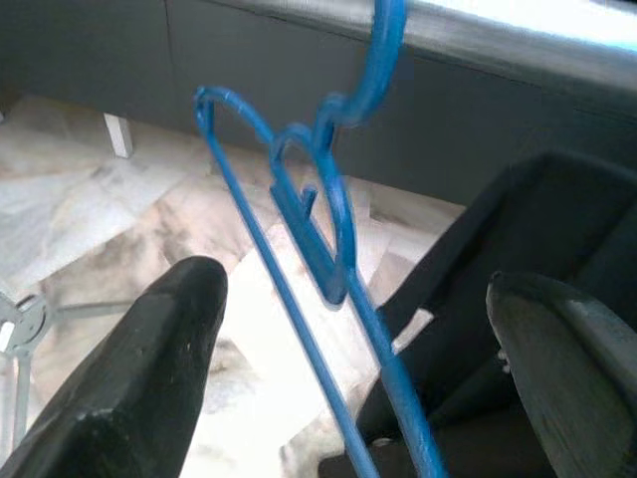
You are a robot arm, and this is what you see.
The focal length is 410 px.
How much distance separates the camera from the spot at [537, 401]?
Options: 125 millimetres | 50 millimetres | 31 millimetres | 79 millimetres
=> 79 millimetres
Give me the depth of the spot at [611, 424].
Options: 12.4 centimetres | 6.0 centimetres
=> 6.0 centimetres
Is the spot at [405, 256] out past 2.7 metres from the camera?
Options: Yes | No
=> No
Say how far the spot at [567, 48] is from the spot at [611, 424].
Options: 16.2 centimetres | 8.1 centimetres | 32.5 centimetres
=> 8.1 centimetres
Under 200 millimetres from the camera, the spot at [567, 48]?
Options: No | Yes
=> Yes
